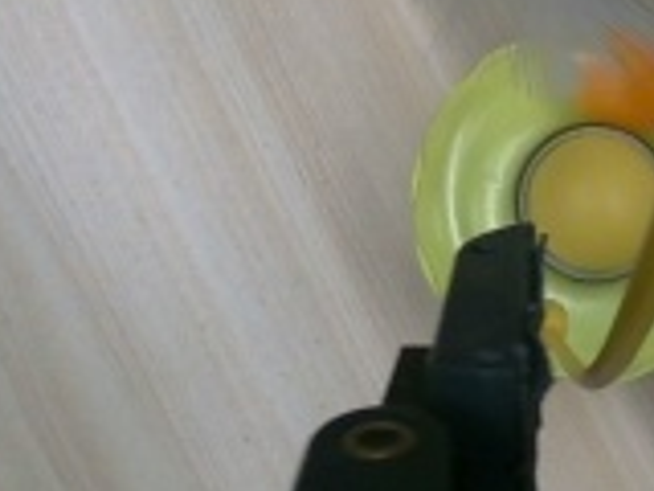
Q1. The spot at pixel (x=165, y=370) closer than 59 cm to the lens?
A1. yes

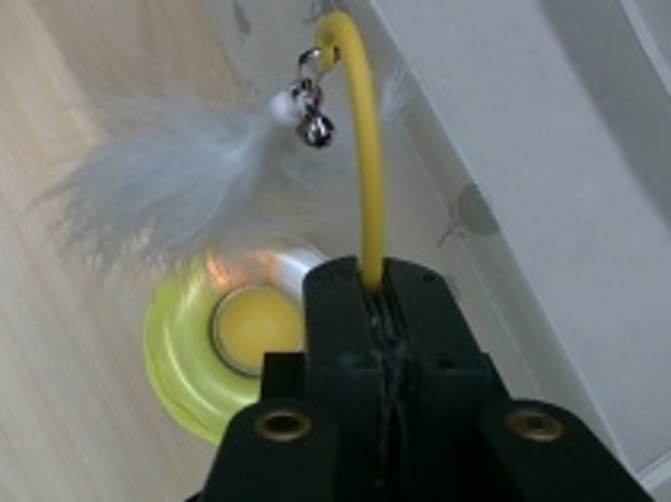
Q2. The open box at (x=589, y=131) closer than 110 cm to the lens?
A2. yes

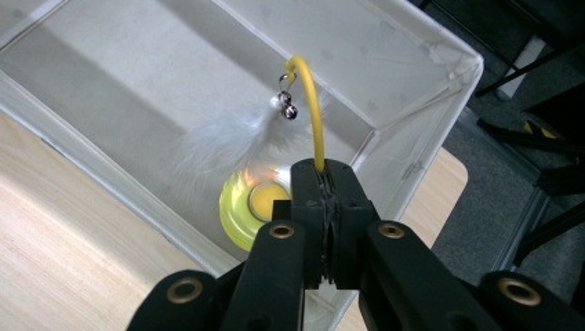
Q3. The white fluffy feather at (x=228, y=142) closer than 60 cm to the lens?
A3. yes

